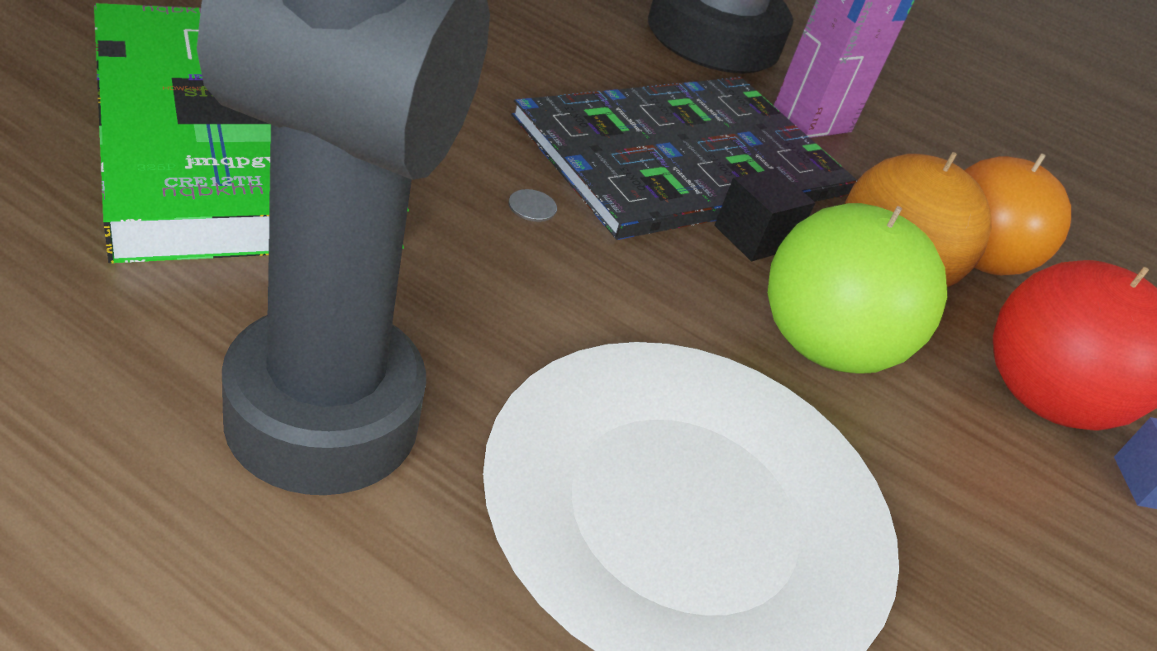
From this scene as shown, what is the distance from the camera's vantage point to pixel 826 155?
614 mm

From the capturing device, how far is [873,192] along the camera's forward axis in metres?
0.506

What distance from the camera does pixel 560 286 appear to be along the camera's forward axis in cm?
47.9

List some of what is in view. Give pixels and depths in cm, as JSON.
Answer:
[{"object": "cube", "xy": [762, 212], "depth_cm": 51.5}, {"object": "coin", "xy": [532, 205], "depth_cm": 51.9}]

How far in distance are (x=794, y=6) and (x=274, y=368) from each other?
613 mm

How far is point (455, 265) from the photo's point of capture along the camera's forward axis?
47.3 cm

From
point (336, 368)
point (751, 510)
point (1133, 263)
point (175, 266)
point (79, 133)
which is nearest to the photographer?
point (336, 368)

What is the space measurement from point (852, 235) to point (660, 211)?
0.397 feet

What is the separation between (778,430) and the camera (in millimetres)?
424

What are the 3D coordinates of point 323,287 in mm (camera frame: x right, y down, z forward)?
(-80, -12, 309)

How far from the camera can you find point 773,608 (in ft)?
1.187

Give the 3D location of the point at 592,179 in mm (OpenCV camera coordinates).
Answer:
(7, -80, 535)

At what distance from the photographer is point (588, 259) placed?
499 mm

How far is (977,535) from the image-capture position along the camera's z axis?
420 mm

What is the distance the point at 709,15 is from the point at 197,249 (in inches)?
15.43

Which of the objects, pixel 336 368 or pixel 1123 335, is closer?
pixel 336 368

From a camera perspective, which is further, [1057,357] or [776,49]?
[776,49]

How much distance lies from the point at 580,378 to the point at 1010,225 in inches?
10.67
